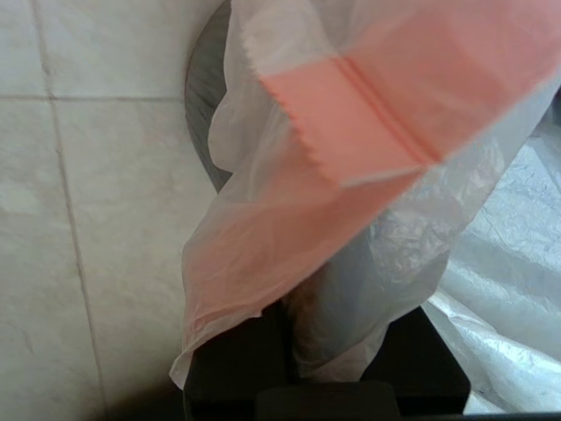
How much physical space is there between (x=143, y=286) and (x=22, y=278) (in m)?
0.121

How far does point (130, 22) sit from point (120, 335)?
353 millimetres

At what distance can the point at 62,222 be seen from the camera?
1.213ft

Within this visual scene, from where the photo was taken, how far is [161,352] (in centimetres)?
50.8

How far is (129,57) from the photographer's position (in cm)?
31.2

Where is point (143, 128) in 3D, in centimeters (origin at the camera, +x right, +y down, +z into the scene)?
(-12.1, -7.2, 34.7)

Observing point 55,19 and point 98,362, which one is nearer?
point 55,19

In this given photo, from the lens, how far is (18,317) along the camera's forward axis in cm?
41.4

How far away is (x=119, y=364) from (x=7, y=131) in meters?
0.320

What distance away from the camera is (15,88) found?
29.7cm

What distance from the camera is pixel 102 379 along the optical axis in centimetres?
50.4

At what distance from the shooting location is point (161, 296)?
469mm

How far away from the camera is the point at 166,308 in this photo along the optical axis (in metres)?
0.481

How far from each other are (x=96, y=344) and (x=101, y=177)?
232 millimetres

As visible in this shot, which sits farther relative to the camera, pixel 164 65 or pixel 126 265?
pixel 126 265

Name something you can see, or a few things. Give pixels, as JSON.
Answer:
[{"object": "bin", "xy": [200, 101]}]

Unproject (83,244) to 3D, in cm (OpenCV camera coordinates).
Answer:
(-19.6, 3.4, 39.1)

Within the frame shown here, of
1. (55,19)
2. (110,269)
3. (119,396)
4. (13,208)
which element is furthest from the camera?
(119,396)
